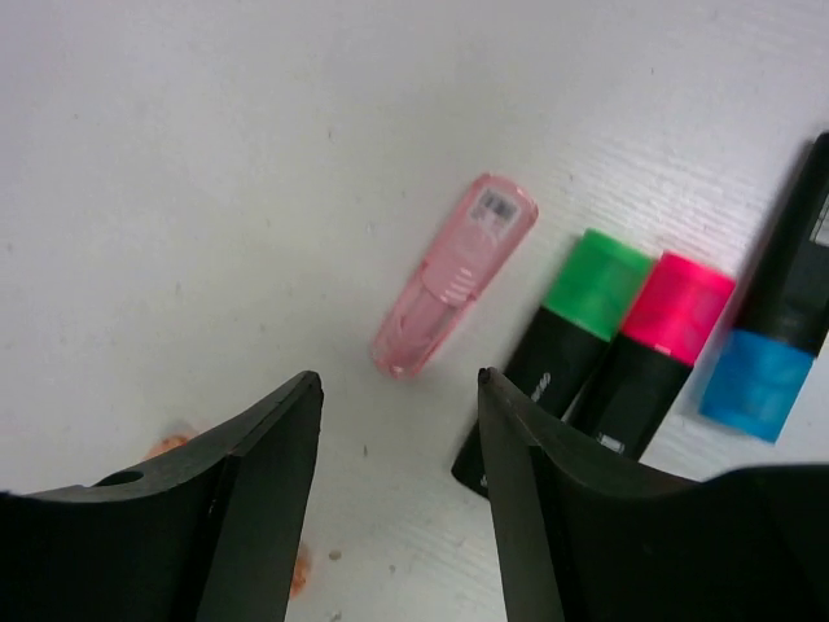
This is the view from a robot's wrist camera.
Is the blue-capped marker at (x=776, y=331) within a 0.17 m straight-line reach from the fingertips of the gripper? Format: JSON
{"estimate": true}

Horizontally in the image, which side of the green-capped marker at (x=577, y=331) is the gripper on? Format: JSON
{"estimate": "left"}

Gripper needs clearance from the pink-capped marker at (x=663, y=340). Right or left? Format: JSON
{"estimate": "left"}

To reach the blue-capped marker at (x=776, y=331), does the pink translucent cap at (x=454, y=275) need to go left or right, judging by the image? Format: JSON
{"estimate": "right"}

